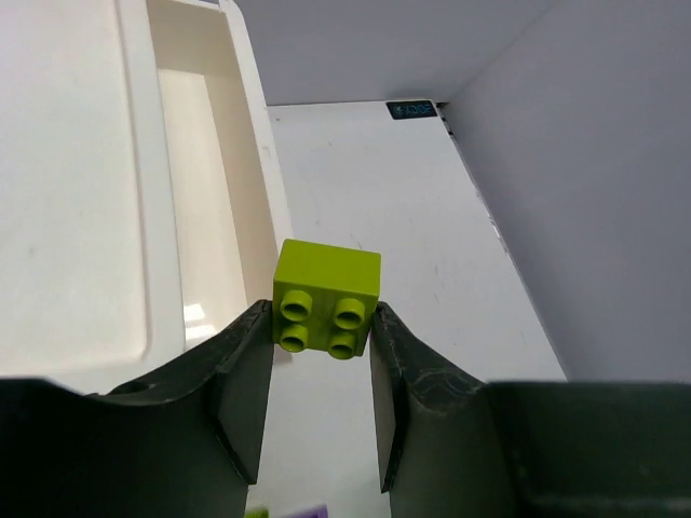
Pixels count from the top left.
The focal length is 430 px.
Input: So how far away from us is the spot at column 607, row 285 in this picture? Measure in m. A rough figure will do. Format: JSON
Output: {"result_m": 0.65}
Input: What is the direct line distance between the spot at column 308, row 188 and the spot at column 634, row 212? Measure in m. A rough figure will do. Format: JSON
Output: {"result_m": 0.46}
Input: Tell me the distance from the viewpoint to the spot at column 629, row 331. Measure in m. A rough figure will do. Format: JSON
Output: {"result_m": 0.64}
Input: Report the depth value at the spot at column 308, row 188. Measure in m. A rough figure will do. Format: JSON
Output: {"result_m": 0.57}
